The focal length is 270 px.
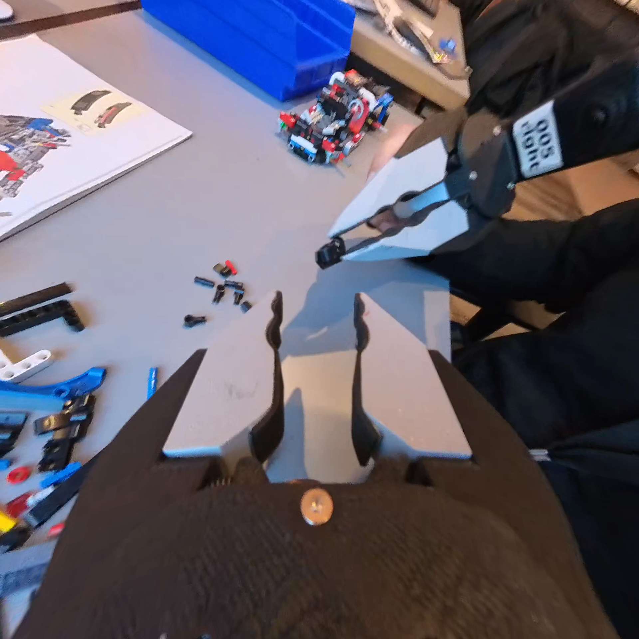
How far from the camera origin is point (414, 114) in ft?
2.003

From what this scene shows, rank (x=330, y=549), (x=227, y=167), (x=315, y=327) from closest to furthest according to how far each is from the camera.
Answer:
(x=330, y=549) < (x=315, y=327) < (x=227, y=167)

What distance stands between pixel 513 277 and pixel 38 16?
2.237 feet

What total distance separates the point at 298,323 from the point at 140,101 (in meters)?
0.334

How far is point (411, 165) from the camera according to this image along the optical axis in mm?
170

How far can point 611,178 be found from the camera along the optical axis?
11.475 ft

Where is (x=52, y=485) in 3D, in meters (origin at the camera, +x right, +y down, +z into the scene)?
(-0.141, 0.087, 0.141)

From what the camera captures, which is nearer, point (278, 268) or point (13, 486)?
point (13, 486)

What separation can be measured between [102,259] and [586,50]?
1.482 metres

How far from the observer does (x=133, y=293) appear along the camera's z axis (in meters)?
0.208

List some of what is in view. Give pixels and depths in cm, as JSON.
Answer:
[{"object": "open instruction booklet", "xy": [69, 131], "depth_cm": 25.8}, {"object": "white beam", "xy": [24, 363], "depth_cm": 15.9}, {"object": "blue bin", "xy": [263, 38], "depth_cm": 37.6}, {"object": "grey bench", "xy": [214, 207], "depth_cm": 27.8}, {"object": "black L-shaped beam", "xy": [38, 316], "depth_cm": 17.2}, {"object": "partly built lego car", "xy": [335, 127], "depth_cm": 37.0}]

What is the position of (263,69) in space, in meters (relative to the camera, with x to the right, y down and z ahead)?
(-0.085, -0.379, 0.406)

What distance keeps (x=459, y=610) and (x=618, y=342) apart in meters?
0.273

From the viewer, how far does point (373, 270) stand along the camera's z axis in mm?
316

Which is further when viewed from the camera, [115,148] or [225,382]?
[115,148]

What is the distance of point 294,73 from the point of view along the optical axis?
15.36 inches

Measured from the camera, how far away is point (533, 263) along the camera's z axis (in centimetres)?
34.7

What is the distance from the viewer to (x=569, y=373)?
8.96 inches
